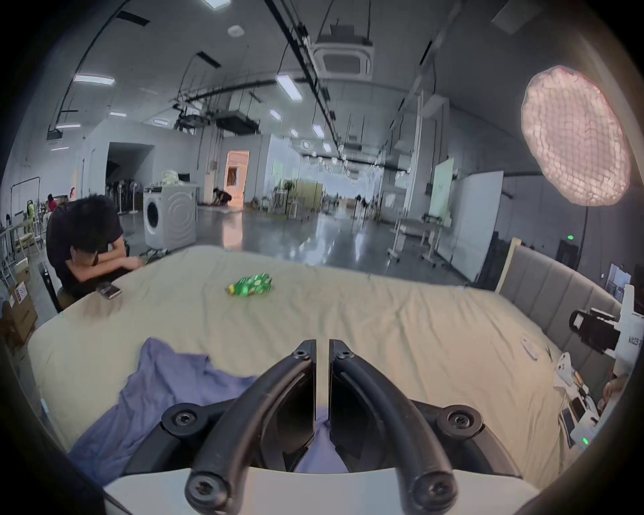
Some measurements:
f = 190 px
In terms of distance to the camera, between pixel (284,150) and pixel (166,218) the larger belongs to pixel (284,150).
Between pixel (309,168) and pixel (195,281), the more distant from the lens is pixel (309,168).
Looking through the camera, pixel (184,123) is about 4.57 meters away.
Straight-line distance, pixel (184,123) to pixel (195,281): 7.76 meters.
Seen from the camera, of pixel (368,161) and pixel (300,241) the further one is pixel (368,161).
